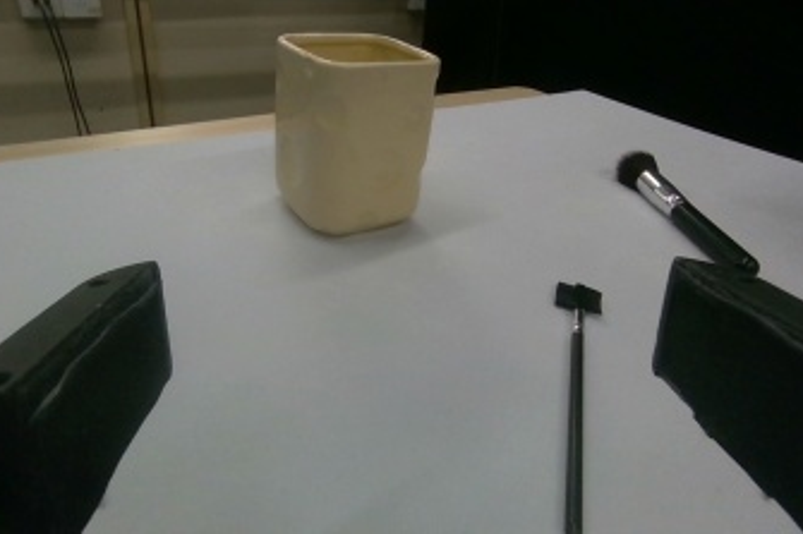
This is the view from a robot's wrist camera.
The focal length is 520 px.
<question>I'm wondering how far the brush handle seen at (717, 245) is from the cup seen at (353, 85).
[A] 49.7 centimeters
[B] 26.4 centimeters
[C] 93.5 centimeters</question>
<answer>[B] 26.4 centimeters</answer>
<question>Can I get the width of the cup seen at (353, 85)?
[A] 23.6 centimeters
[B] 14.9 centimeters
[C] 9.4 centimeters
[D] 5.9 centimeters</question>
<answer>[C] 9.4 centimeters</answer>
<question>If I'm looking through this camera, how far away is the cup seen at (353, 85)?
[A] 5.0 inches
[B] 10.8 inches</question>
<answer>[B] 10.8 inches</answer>
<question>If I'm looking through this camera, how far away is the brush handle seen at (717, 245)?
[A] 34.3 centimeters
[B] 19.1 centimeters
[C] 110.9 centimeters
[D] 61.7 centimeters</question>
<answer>[A] 34.3 centimeters</answer>
